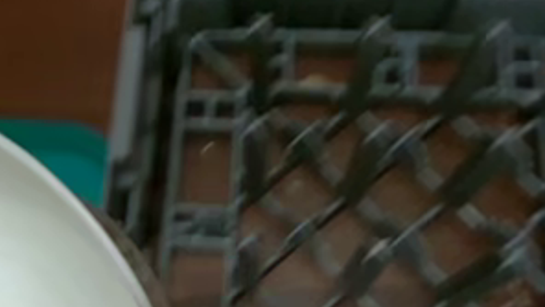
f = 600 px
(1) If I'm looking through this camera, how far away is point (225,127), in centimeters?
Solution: 35.0
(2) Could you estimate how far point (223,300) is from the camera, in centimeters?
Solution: 30.9
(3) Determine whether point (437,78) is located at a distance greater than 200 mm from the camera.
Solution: Yes
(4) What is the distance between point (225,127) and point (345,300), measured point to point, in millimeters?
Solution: 118
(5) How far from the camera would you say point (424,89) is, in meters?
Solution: 0.358
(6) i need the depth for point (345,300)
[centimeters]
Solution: 31.4
